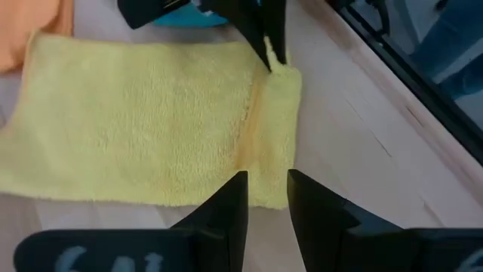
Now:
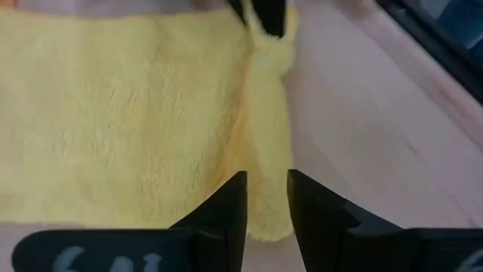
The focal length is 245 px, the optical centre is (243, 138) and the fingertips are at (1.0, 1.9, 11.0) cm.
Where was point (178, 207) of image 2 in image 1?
[199, 188]
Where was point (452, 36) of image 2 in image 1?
[420, 69]
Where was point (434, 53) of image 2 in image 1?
[405, 80]
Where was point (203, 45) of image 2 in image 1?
[218, 67]
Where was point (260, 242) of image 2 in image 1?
[265, 209]
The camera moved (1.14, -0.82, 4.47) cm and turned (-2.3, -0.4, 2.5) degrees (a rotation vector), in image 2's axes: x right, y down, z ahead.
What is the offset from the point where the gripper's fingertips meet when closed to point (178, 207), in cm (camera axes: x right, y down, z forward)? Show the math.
In image 1: (199, 188)
Lens distortion: small
Without the rotation = (199, 188) rotated by (2.3, 0.4, -2.5) degrees = (203, 180)
Shift in y = 180 - 207 = -27 px
Pixels from centre = 180 - 138 = 42 px
Depth = (focal length * move down - pixels from centre * move ahead) / shift = (245 * (-0.82) - 42 * 4.47) / (-27) = (-200.9 - 187.74) / (-27) = -388.64 / (-27) = 14.4 cm
Right of the camera = (x - centre x) * depth / focal length = (178 - 243) * 14.4 / 245 = -3.8 cm
Down from the camera = (y - centre y) * depth / focal length = (207 - 138) * 14.4 / 245 = 4.1 cm
Offset = (right, down, depth) - fingertips = (-3.8, 4.1, 14.4) - (1.0, 1.9, 11.0) = (-4.8, 2.2, 3.4) cm
Between the fingers? no
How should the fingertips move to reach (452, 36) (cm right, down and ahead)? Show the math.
In image 1: (420, 69)
Lens distortion: small
Without the rotation = (420, 69) rotated by (2.3, 0.4, -2.5) degrees = (421, 50)
Shift in x = 421 - 452 = -31 px
Pixels from centre = 421 - 243 = 178 px
Depth = (focal length * move right - pixels from centre * move ahead) / shift = (245 * 1.14 - 178 * 4.47) / (-31) = (279.3 - 795.66) / (-31) = -516.36 / (-31) = 16.7 cm
Right of the camera ≈ 14.4 cm
Down from the camera ≈ -7.0 cm
Offset = (right, down, depth) - fingertips = (14.4, -7.0, 16.7) - (1.0, 1.9, 11.0) = (13.4, -8.9, 5.7) cm
Between the fingers? no
